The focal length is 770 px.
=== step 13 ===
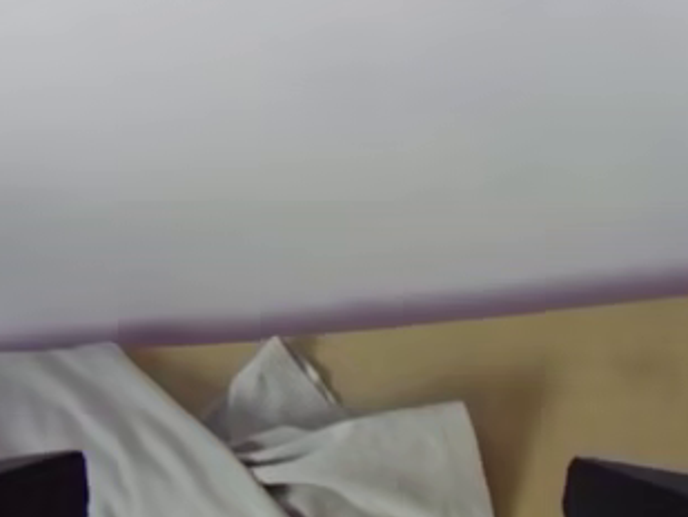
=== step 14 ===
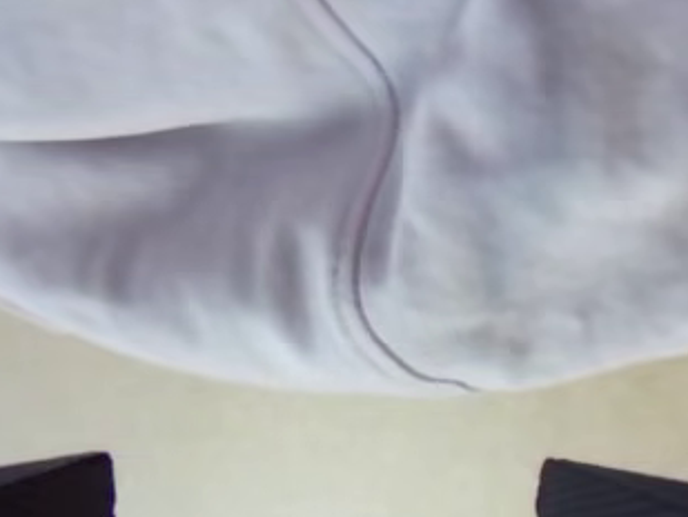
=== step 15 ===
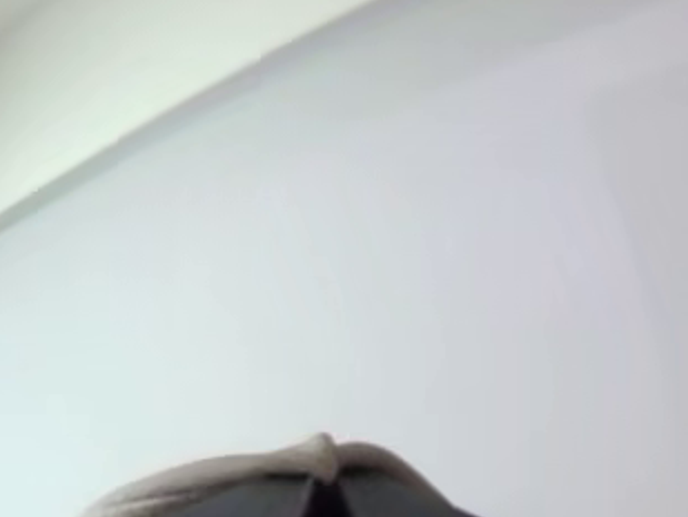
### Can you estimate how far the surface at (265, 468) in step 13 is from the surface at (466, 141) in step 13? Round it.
19 centimetres

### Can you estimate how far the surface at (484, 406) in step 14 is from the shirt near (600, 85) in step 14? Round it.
9 centimetres

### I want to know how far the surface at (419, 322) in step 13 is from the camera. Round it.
49 centimetres

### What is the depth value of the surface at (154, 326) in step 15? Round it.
93 centimetres

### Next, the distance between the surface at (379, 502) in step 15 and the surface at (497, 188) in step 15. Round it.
69 centimetres

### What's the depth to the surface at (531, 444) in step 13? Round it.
37 centimetres

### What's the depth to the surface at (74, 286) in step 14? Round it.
17 centimetres

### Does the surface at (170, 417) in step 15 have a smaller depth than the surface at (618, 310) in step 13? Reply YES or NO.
NO

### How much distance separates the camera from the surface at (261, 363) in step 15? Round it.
84 centimetres

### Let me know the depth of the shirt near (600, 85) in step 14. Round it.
11 centimetres

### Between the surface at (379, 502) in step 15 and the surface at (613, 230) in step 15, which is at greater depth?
The surface at (613, 230) in step 15

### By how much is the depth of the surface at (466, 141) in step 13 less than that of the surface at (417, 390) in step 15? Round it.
37 centimetres

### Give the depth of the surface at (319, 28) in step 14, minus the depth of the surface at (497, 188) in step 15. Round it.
-62 centimetres

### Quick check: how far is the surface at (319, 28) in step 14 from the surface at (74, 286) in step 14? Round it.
8 centimetres

